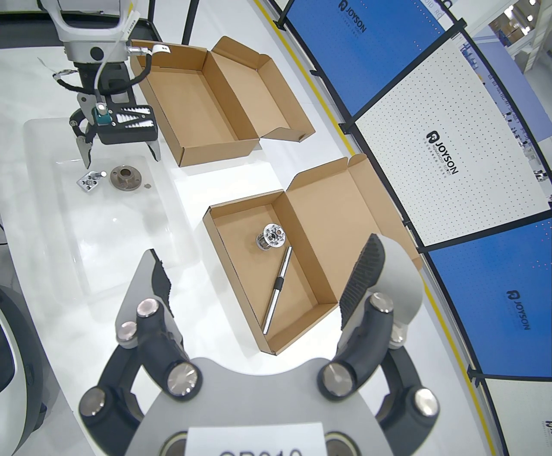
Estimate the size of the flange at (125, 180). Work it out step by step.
Real span ≈ 5.1 cm
Opposite edges: (125, 165), (125, 191)
Apparent span = 191 − 165 = 26 px
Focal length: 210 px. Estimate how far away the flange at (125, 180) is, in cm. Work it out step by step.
Depth = focal length × real span / apparent span = 210 × 5.1 / 26 = 41.2 cm
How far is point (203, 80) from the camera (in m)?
0.588
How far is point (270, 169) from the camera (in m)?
0.605
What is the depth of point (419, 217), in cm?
173.4
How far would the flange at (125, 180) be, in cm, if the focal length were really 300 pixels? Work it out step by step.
Depth = focal length × real span / apparent span = 300 × 5.1 / 26 = 58.8 cm
